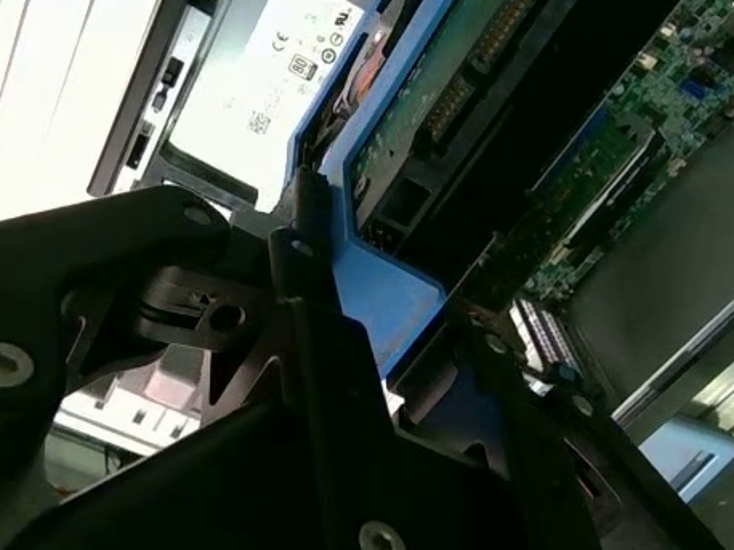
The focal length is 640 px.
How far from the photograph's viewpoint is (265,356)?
3.88 inches

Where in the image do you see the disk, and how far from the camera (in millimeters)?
(515,34), 126 millimeters

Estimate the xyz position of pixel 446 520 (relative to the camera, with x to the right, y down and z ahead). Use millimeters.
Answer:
(10, 31, 81)

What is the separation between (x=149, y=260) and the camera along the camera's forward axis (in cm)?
9.7

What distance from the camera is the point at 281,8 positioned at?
11.10 inches

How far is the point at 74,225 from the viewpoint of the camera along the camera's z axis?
92 mm

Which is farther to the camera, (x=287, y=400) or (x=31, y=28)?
(x=31, y=28)

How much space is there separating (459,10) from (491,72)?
0.073 ft

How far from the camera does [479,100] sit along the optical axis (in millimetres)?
132

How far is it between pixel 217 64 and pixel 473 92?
195 millimetres

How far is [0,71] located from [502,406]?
0.468 meters

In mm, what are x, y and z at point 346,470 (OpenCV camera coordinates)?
(-2, 23, 74)

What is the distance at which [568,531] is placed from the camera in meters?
0.085

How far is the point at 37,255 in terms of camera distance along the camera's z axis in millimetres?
83

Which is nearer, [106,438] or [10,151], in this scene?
[10,151]

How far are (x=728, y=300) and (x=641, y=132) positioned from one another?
0.377 ft

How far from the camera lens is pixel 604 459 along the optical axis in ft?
0.378

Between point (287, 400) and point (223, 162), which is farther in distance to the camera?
point (223, 162)
